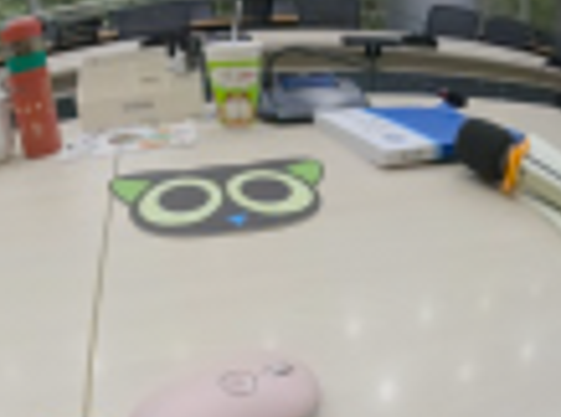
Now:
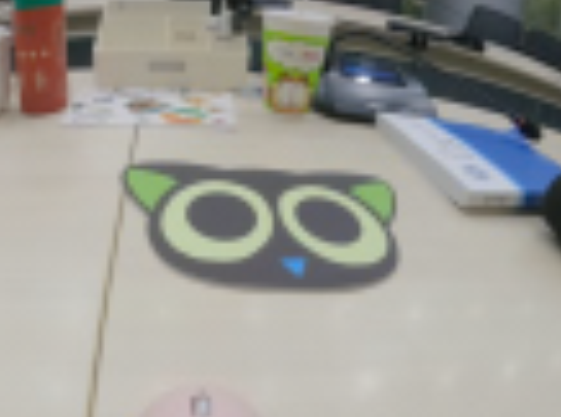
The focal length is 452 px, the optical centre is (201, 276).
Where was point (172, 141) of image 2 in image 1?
[146, 159]
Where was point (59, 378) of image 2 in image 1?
[72, 302]
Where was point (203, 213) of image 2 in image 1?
[169, 198]
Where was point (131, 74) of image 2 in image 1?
[110, 117]
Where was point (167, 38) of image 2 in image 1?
[135, 83]
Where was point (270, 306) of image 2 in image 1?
[218, 245]
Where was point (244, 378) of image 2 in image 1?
[199, 284]
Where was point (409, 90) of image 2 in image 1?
[343, 90]
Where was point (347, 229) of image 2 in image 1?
[280, 192]
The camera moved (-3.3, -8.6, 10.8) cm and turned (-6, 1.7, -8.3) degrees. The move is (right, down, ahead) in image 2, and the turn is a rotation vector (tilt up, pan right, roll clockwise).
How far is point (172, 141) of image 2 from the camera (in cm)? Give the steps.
Match in image 1: (146, 159)
Lens distortion: small
With the camera's turn undone = (146, 159) rotated by (6, -1.7, 8.3) degrees = (152, 98)
Disparity in y = 98 - 141 = -43 px
Pixels from centre = 98 - 276 = -178 px
Depth = (focal length * move down - pixels from centre * move ahead) / disparity = (452 * (-8.6) - (-178) * 10.8) / (-43) = (-3887.2 - (-1922.4)) / (-43) = -1964.8 / (-43) = 45.7 cm
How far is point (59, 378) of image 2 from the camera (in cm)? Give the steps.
Match in image 1: (72, 302)
Lens distortion: too large to triangulate
Estimated depth ≈ 23.2 cm
